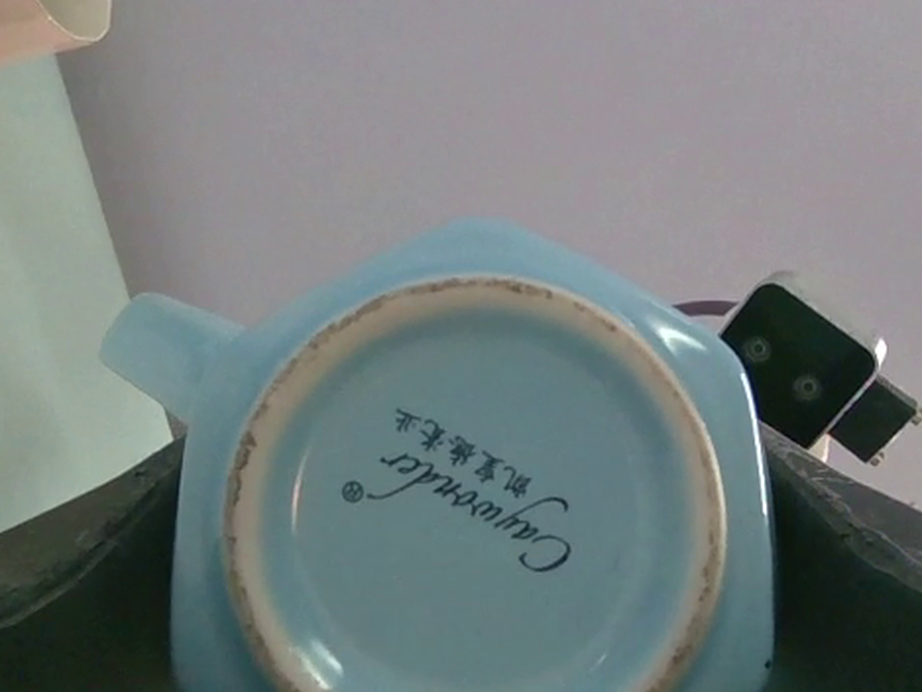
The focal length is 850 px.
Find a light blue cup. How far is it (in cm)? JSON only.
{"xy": [474, 567], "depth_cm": 8.2}
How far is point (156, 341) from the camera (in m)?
0.147
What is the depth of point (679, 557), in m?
0.081
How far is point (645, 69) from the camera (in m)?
0.631
